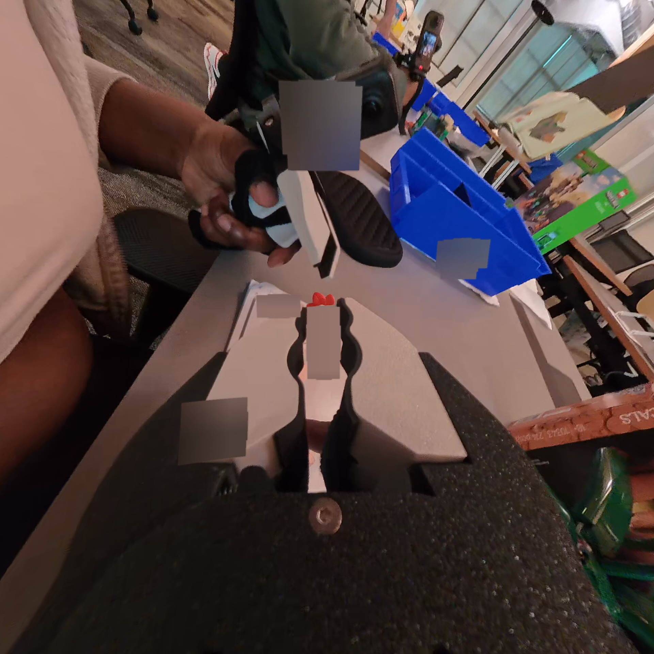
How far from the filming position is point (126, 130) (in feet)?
0.738

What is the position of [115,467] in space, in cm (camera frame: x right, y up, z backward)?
(-4.7, -3.1, -6.0)

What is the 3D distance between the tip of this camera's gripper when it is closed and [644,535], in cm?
30.4

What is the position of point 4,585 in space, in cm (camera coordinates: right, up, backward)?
(-12.7, -10.2, -10.8)

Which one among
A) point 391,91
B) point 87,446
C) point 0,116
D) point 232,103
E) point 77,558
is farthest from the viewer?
point 232,103

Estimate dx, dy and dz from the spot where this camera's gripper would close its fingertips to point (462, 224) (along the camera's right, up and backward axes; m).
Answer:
(0.213, 0.149, -0.283)

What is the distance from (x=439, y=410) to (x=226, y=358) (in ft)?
0.220

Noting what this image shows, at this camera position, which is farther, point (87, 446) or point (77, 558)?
point (87, 446)

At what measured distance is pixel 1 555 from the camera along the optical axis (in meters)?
0.126

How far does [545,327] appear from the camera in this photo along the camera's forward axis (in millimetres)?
656

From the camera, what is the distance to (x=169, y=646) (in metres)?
0.037

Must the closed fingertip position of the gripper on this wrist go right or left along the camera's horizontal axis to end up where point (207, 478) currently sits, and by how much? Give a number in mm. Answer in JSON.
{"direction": "left", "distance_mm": 24}

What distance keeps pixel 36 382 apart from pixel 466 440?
204 millimetres

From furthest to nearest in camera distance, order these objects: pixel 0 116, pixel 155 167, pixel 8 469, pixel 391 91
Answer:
pixel 155 167
pixel 391 91
pixel 8 469
pixel 0 116

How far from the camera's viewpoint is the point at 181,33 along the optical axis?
6.640ft

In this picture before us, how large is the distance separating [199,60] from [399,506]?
286.8cm

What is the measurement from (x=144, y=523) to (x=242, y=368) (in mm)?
43

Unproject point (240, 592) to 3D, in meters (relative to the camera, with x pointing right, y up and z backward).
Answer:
(-0.013, -0.040, -0.041)

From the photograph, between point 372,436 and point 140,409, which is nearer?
point 372,436

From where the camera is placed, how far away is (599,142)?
15.636ft

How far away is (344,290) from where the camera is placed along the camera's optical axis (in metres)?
0.319

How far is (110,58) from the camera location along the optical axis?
143.2 centimetres

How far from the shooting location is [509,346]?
489 millimetres

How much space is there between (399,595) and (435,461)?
0.091ft

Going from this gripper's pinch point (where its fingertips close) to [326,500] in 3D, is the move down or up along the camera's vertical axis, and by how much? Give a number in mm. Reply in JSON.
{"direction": "down", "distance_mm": 43}

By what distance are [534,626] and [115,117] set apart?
0.344 meters
